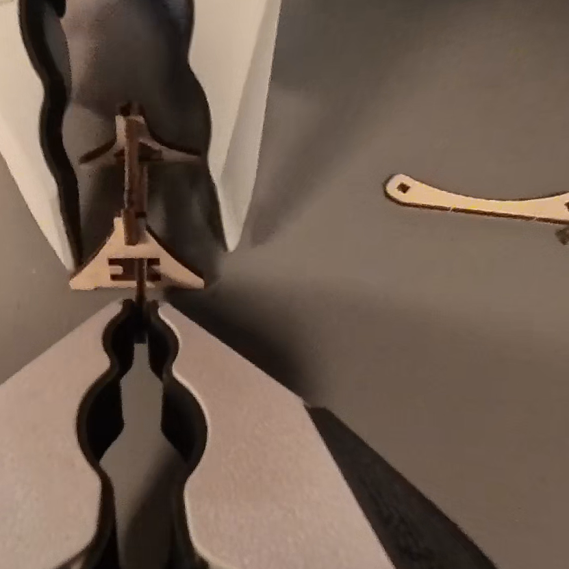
camera-to-loose curved wooden strip @ (488, 206) distance: 19.0 centimeters.
the loose curved wooden strip @ (488, 206) to the grey table @ (487, 451) straight line: 7.4 centimeters.
depth reading for the grey table @ (487, 451): 15.7 centimeters.
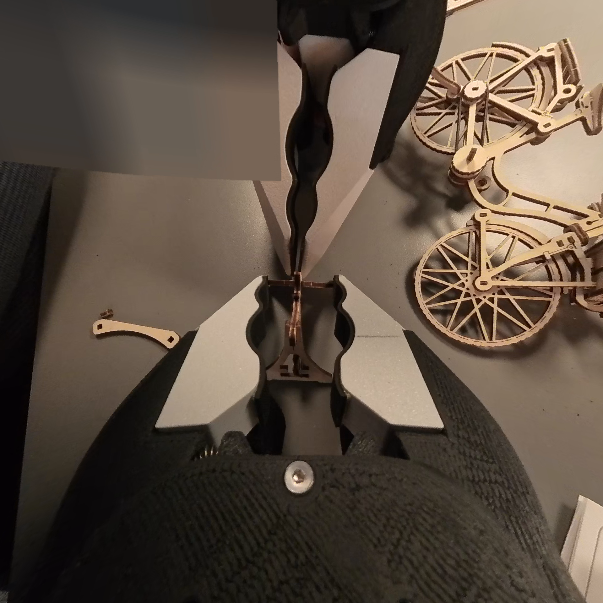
camera-to-curved wooden strip @ (137, 329) distance: 15.3 centimeters.
pixel (146, 397) to pixel (381, 485) straight line: 6.3 centimeters.
depth reading for pixel (376, 329): 9.4 centimeters.
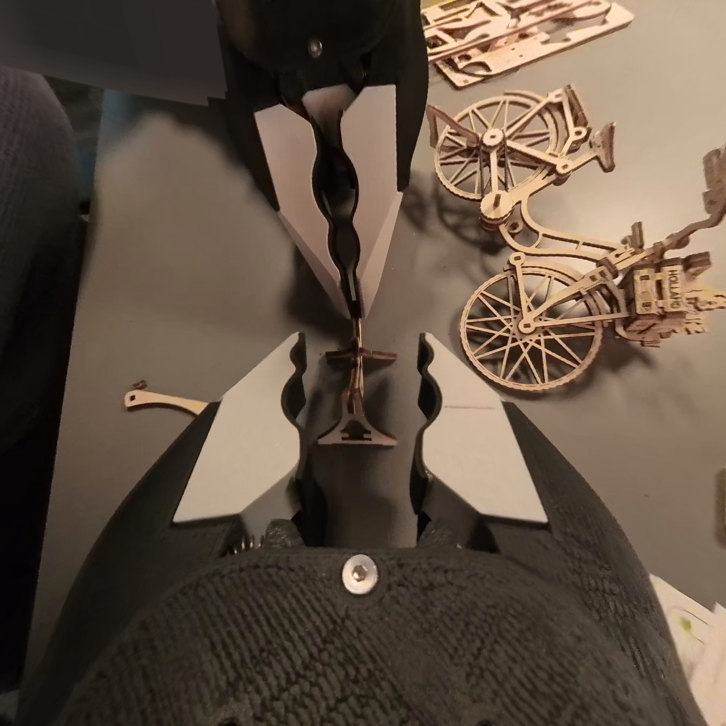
camera-to-stand @ (356, 429) distance: 15.8 centimeters.
the stand @ (356, 429) to pixel (453, 53) straight line: 30.9 centimeters.
depth reading for pixel (453, 53): 24.7 centimeters.
